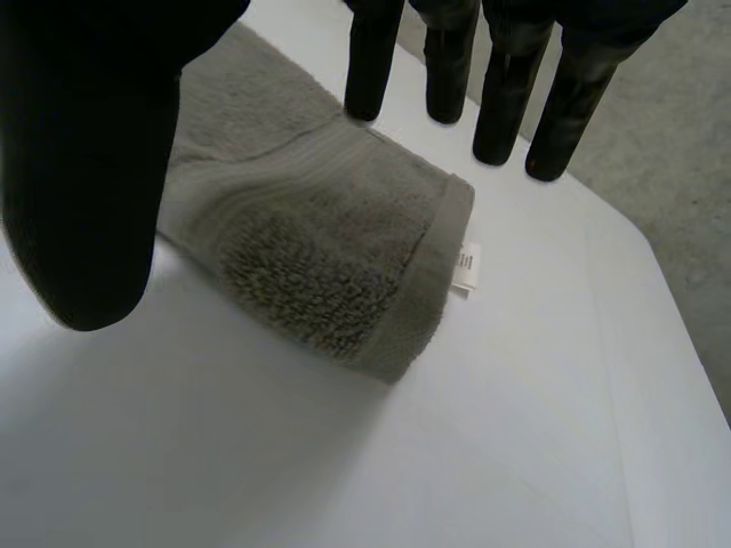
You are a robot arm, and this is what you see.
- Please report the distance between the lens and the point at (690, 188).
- Somewhere near 58.8 cm.
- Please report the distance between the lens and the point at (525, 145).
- Somewhere near 60.8 cm.
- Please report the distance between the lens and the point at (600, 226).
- Somewhere near 51.3 cm.
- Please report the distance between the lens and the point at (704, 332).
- Somewhere near 67.0 cm.
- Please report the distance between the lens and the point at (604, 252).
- Somewhere near 45.2 cm.
